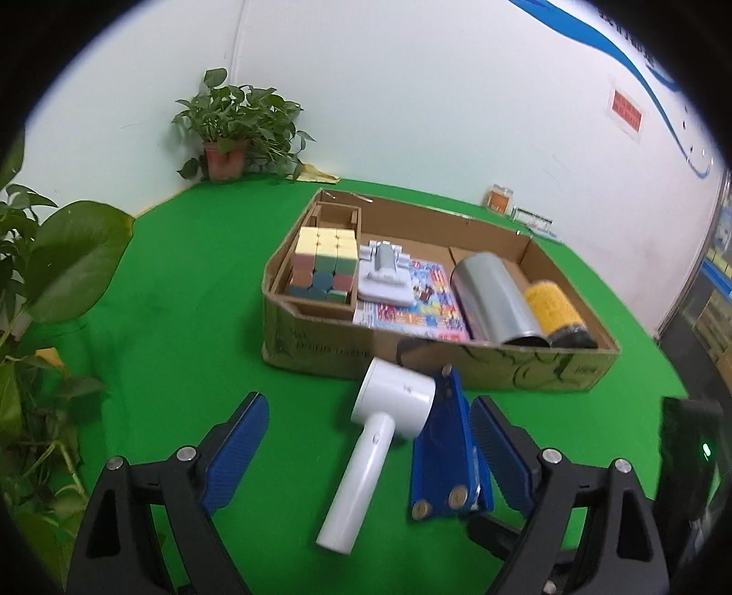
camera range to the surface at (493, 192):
0.896 m
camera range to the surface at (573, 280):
0.606 m
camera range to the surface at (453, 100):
0.716 m
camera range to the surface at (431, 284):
0.351 m
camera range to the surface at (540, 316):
0.287 m
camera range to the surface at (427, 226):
0.511 m
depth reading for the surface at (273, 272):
0.255 m
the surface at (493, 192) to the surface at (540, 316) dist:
0.805 m
